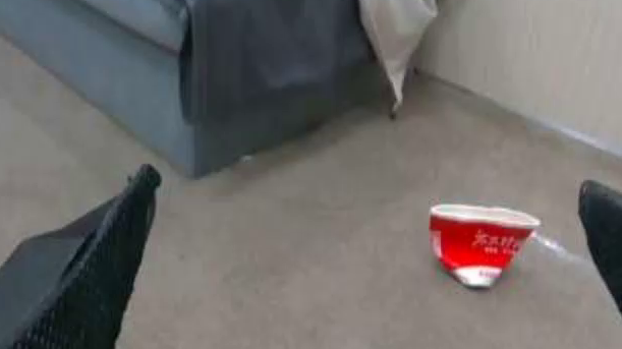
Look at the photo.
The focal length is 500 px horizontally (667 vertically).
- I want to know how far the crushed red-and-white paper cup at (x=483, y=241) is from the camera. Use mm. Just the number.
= 718
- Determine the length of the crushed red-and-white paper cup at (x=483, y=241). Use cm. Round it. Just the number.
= 13
